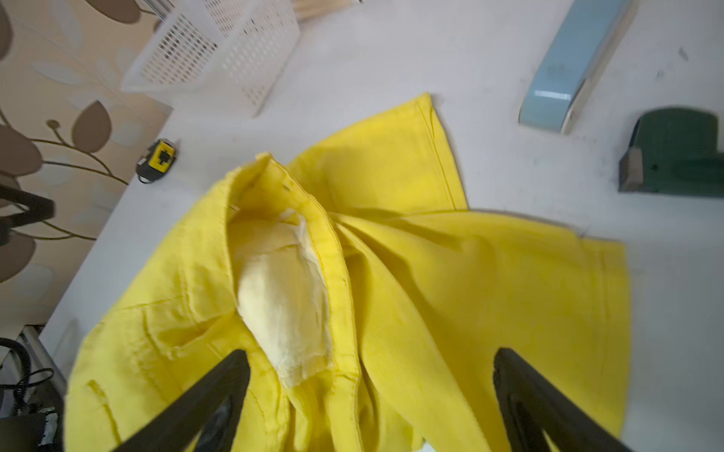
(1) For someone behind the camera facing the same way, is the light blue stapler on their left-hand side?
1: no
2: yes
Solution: 1
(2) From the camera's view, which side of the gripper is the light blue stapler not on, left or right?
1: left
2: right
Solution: 1
